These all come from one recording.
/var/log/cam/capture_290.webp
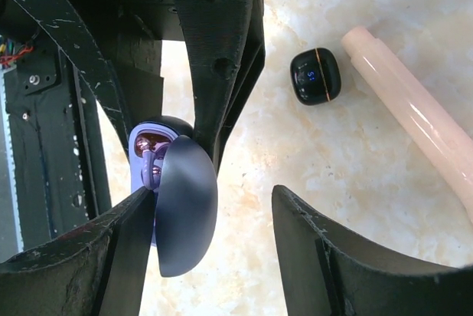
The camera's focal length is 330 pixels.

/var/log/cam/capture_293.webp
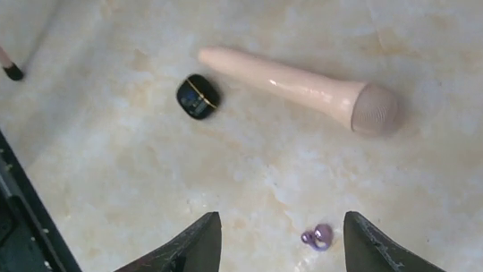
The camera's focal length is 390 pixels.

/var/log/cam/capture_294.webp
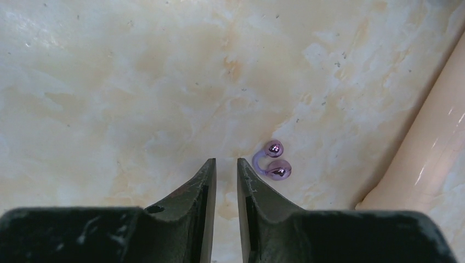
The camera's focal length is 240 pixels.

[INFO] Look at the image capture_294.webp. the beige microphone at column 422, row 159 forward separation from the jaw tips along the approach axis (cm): 1.6
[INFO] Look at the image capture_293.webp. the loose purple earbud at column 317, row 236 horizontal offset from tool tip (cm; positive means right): +3.0
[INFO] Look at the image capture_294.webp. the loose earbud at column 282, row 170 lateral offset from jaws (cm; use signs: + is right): +4.3
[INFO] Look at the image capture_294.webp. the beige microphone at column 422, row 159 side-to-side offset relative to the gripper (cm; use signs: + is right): +14.5
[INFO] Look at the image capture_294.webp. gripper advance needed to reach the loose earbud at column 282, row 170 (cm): 1.6
